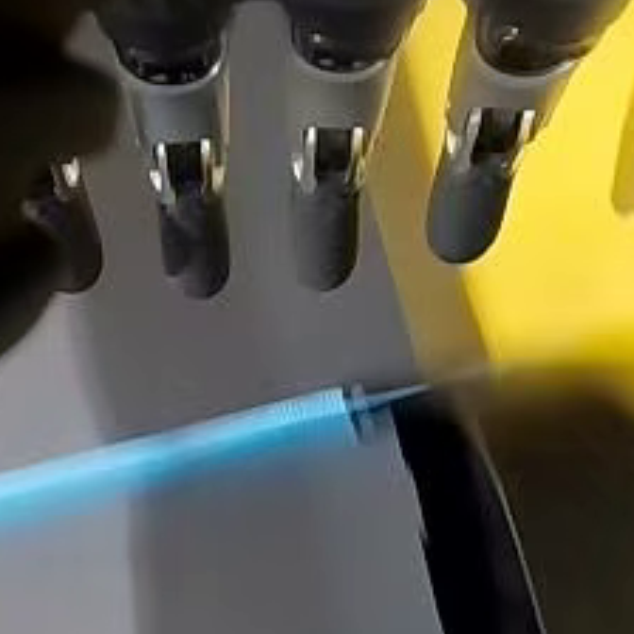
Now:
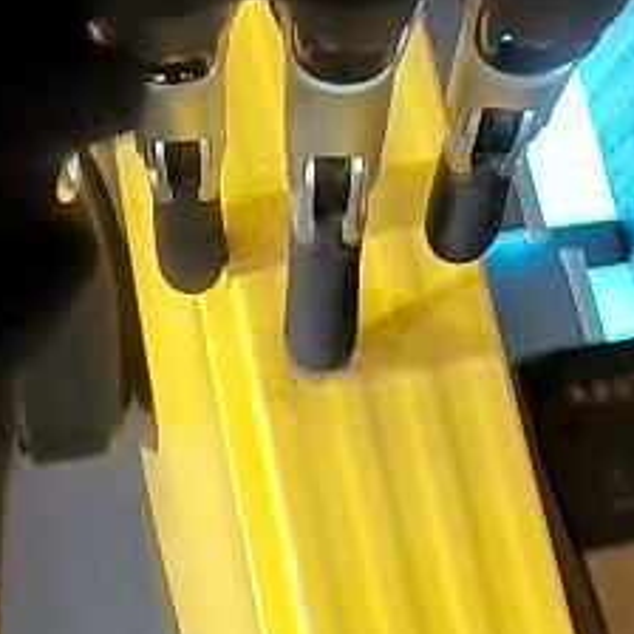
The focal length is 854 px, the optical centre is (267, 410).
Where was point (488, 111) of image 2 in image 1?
on the gripper
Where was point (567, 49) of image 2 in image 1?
on the gripper
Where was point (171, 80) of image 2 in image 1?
on the gripper
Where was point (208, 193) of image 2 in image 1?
on the gripper
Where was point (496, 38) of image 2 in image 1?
on the gripper
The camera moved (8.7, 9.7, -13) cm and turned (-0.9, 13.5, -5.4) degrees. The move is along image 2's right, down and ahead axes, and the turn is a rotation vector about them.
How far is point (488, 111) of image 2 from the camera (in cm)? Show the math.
Same point in image 1: it moves with the camera, so can't triangulate
Depth ≈ 14.0 cm
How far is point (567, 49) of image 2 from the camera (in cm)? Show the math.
Same point in image 1: it moves with the camera, so can't triangulate
Depth ≈ 11.9 cm
